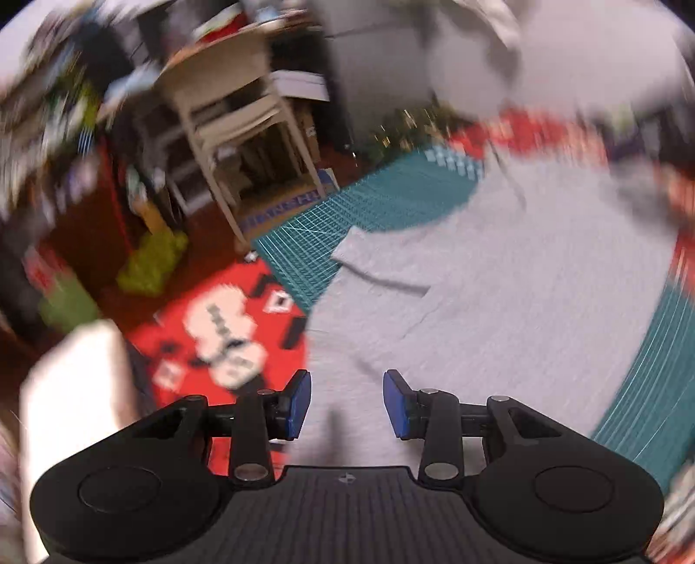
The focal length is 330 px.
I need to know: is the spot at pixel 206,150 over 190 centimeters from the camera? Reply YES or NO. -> NO
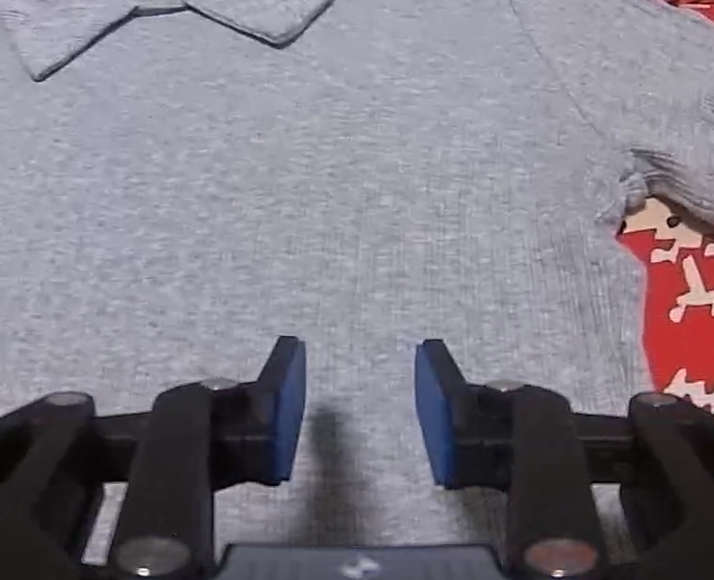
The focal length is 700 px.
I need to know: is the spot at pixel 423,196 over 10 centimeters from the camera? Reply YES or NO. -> YES
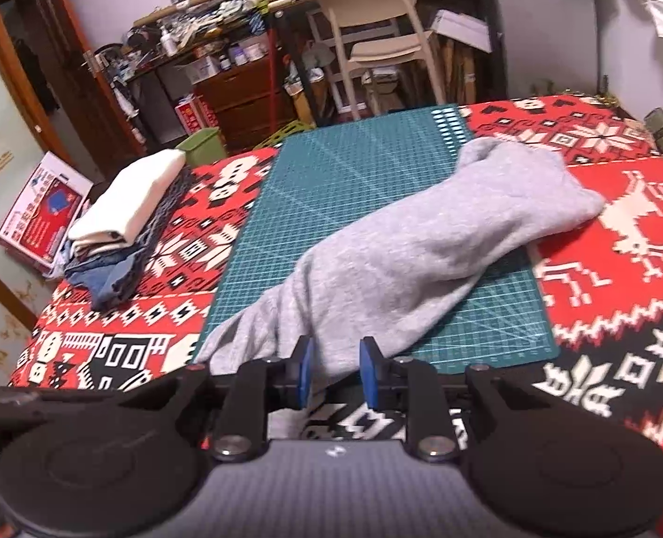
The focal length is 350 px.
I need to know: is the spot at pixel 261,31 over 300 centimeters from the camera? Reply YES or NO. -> NO
